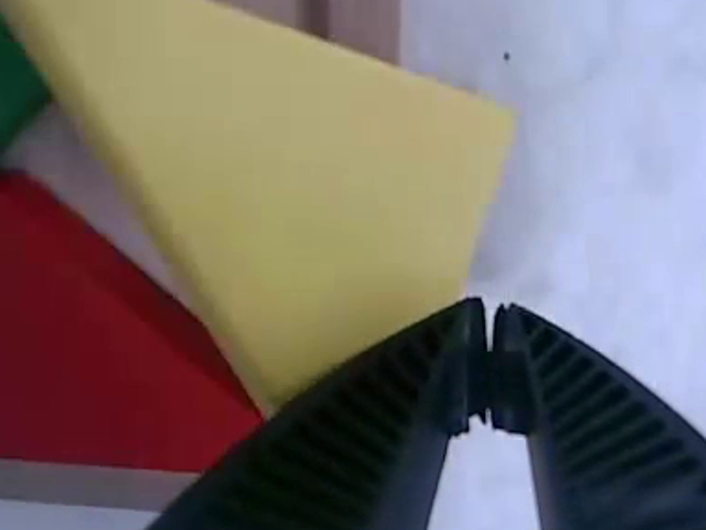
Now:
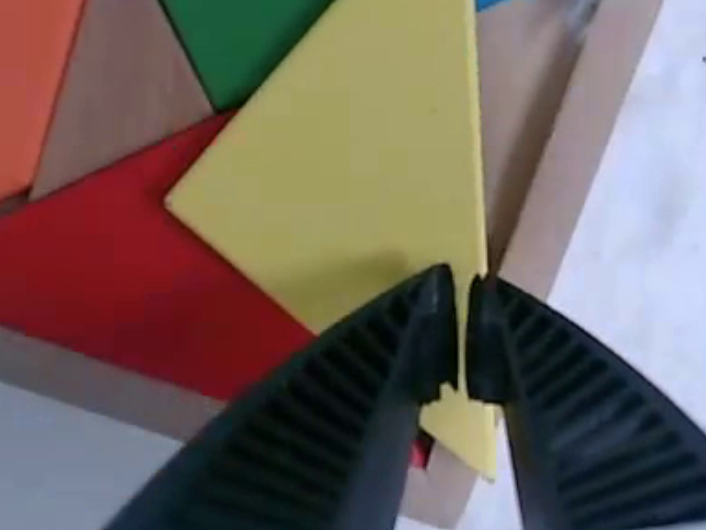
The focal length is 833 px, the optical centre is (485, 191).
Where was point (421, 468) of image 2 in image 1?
hidden
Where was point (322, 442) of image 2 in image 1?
on the gripper
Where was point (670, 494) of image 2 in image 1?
on the gripper
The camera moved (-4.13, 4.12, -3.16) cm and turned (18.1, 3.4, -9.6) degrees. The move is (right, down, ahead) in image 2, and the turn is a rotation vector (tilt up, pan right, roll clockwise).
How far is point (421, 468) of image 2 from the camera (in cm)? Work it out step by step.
Same point in image 1: hidden, so can't triangulate
Estimated depth ≈ 15.6 cm
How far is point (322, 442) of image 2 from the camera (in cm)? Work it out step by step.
Same point in image 1: it moves with the camera, so can't triangulate
Estimated depth ≈ 9.7 cm
